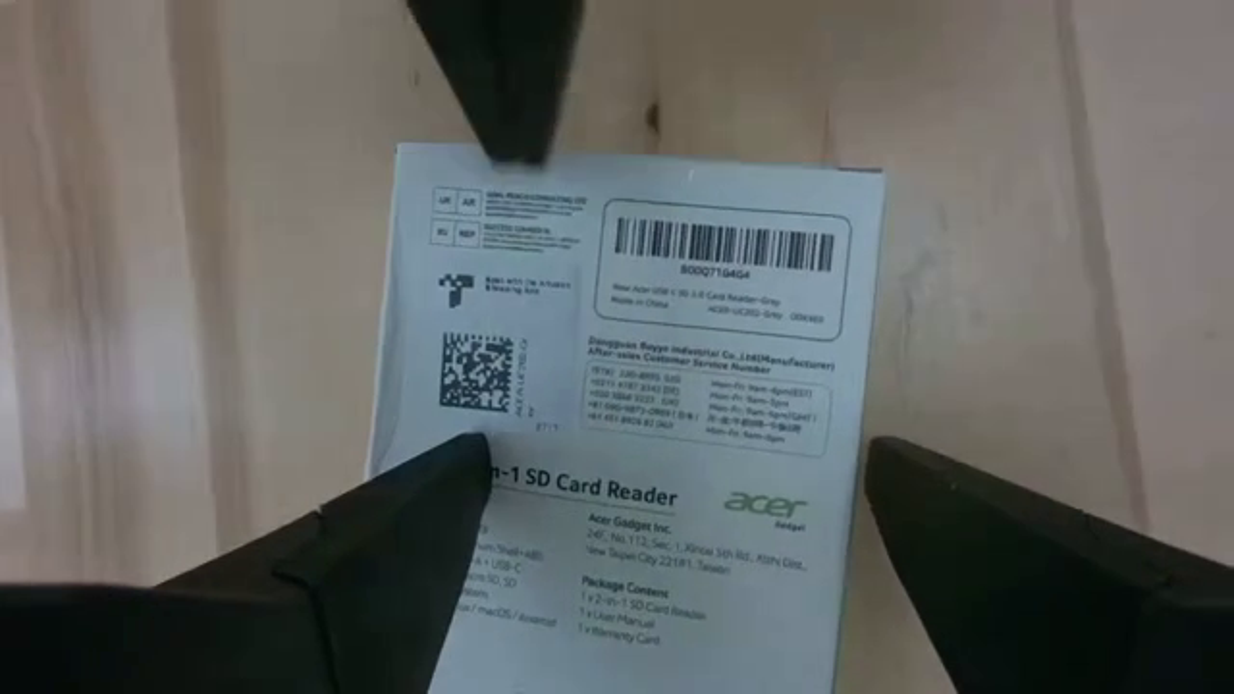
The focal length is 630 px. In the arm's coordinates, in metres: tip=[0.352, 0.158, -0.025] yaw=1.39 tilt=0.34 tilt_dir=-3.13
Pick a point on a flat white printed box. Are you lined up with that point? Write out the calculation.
Flat white printed box: at (627, 407)
Where the gripper would land: (679, 454)
Error right in the picture ≈ -0.009 m
Error up in the picture ≈ 0.009 m
Picture right, in the arm's axes = (cos(yaw), sin(yaw)) = (cos(1.39), sin(1.39)) = (0.180, 0.984)
Picture up, in the arm's axes = (-sin(yaw), cos(yaw)) = (-0.984, 0.180)
Move = error right × picture right + error up × picture up = -0.009 × (0.180, 0.984) + 0.009 × (-0.984, 0.180) = (-0.010, -0.007) m
Target = tip + move = (0.352, 0.158) + (-0.010, -0.007) = (0.342, 0.151) m
Distance to move = √((-0.010)² + (-0.007)²) = 0.012 m
Lined up (within 0.02 m)? 0.012 < 0.02, so yes
